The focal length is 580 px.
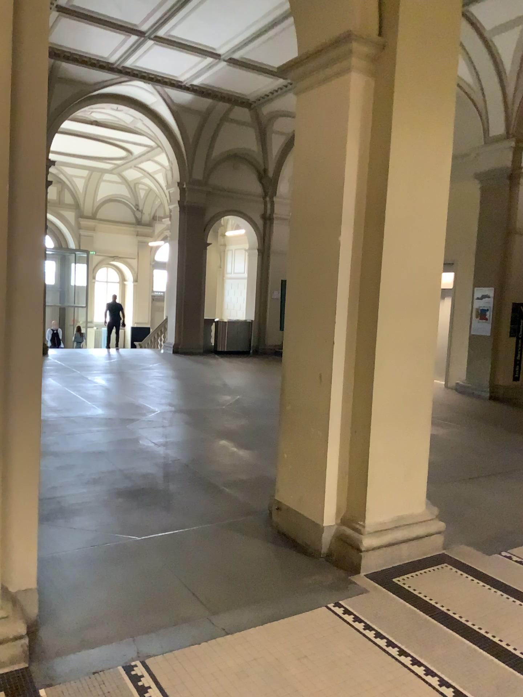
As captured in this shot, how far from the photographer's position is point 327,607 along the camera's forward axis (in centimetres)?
307

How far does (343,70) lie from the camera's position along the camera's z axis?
3.59 metres

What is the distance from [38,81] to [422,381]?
107 inches

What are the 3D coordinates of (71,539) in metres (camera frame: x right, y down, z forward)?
(-1.24, 1.29, 3.78)

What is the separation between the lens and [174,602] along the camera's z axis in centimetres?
308

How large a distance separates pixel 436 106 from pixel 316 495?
2.61 metres

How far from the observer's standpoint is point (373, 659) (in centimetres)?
265

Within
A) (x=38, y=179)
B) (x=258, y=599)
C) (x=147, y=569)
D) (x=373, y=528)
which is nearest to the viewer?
(x=38, y=179)

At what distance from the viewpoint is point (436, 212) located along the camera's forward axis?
3.76 meters

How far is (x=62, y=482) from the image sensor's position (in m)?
4.82

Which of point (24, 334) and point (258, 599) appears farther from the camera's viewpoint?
point (258, 599)

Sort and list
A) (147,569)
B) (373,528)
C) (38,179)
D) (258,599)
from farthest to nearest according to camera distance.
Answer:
(373,528) > (147,569) > (258,599) > (38,179)

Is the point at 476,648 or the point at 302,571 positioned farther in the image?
the point at 302,571

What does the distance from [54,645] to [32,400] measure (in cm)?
113

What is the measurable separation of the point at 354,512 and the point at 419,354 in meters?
1.10

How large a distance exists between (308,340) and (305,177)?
3.59 ft

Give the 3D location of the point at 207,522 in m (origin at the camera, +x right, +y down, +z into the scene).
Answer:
(-0.39, 1.32, 4.19)

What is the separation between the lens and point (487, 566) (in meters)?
3.65

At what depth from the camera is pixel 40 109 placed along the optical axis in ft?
8.27

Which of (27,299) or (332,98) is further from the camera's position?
(332,98)

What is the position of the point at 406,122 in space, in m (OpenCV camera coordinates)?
(0.89, -1.34, 3.55)

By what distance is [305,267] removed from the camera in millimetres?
3871

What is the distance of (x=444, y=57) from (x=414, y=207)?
951 mm
